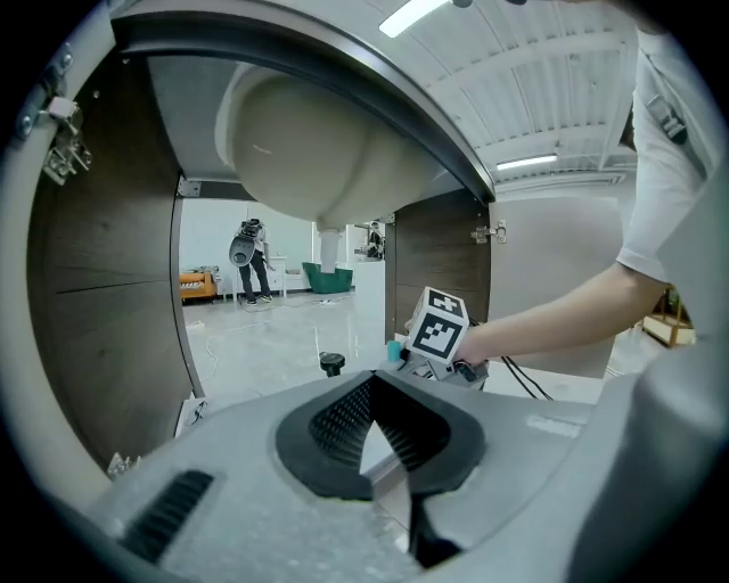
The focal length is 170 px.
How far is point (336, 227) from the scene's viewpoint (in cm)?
37.0

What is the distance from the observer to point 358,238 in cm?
506.5

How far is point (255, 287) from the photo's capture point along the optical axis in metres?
2.894

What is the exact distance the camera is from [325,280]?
3.548 meters

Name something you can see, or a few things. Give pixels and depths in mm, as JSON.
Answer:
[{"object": "sink basin", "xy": [309, 149], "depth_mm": 205}]

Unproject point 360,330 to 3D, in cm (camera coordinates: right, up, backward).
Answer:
(-7.6, -34.3, -138.0)

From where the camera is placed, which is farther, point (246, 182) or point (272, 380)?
point (272, 380)

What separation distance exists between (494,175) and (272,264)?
557.8 cm

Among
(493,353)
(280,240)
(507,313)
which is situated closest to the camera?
(493,353)

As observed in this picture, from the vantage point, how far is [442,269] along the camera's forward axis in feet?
1.865

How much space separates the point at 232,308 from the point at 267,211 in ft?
8.034

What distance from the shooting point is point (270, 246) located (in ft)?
11.549

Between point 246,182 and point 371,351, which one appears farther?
point 371,351

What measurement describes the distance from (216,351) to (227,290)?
280.7 centimetres

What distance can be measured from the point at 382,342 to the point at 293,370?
0.596m

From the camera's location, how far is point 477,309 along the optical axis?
48.1 cm

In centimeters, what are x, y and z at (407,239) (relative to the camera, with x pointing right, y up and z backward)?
(15.2, 20.1, -67.8)

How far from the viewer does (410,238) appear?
0.664 metres
